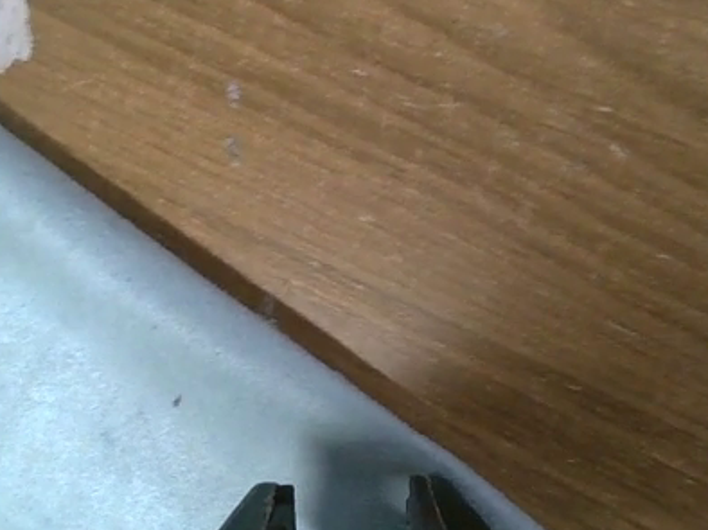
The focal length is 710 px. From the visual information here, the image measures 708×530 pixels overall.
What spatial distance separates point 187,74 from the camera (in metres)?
0.103

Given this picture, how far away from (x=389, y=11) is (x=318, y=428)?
0.186 feet

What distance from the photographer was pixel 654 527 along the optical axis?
85mm

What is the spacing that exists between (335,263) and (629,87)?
4.3 cm

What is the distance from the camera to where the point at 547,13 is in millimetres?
84

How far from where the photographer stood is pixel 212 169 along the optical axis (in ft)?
0.339

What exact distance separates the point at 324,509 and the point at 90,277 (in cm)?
5.0

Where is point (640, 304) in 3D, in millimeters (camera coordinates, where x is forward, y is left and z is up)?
(83, -34, -5)

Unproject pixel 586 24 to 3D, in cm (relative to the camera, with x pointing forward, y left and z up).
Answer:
(8.3, -2.7, 2.8)

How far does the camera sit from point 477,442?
93 millimetres

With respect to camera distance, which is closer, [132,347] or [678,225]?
[678,225]

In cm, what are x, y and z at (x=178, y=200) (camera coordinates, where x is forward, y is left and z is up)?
(10.6, 2.6, 1.0)

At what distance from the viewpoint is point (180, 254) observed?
0.351ft

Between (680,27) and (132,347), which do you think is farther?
(132,347)

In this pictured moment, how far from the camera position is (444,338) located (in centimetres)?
9.3

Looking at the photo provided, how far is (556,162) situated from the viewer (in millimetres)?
85

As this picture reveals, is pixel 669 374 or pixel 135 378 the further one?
pixel 135 378

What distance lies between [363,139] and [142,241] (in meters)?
0.039

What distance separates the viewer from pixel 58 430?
0.386ft

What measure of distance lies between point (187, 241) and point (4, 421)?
5.1cm
